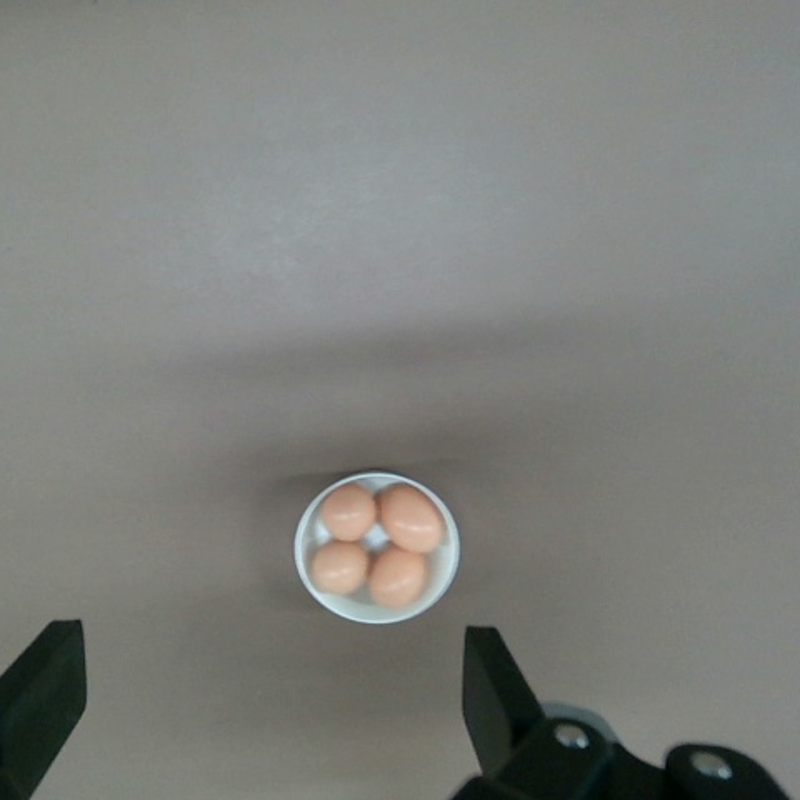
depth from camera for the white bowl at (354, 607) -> 49.3 centimeters
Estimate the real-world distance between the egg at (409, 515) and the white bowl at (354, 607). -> 8.6 centimeters
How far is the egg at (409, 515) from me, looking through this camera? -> 47.4 centimeters
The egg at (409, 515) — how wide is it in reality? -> 5.3 centimeters
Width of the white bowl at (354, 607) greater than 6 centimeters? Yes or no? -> yes
